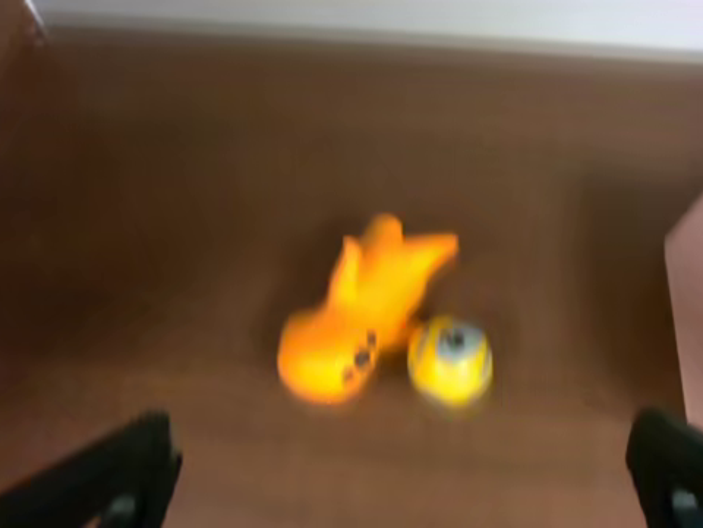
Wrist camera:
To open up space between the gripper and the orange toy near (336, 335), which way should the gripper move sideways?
right
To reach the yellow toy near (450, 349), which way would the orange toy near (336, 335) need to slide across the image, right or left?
right
